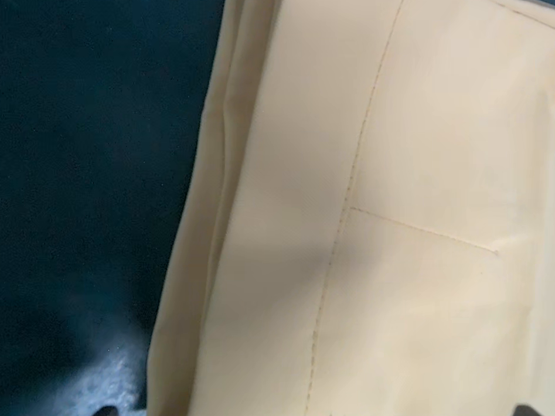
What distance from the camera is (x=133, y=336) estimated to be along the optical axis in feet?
0.396

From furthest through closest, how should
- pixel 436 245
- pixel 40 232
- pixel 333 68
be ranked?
pixel 436 245 → pixel 333 68 → pixel 40 232

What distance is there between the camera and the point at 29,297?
0.108 m

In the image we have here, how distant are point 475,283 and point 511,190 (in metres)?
0.045

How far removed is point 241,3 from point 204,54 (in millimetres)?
18

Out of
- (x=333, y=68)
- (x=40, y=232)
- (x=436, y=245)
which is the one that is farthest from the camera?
(x=436, y=245)

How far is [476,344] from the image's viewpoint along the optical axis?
180 millimetres

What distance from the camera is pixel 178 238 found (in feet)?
0.394

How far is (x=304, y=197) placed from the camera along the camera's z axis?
134 millimetres

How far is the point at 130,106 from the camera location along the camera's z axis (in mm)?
114

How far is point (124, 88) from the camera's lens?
11.2 centimetres

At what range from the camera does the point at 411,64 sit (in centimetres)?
14.4

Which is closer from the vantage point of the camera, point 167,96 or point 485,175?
point 167,96

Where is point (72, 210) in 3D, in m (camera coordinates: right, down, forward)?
(-0.054, 0.001, 0.110)

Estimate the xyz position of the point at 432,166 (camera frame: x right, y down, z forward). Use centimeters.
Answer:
(6.2, -1.5, 15.0)

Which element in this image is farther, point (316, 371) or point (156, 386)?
point (316, 371)

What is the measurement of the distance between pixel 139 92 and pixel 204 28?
2.6cm

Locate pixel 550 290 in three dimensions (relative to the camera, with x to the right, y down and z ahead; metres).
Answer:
(0.152, 0.043, 0.204)

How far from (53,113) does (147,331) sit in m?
0.062

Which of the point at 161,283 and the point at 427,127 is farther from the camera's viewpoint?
the point at 427,127

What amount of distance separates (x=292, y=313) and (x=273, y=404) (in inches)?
1.15

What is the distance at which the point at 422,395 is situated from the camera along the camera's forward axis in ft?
0.557

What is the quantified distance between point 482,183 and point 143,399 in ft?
0.493
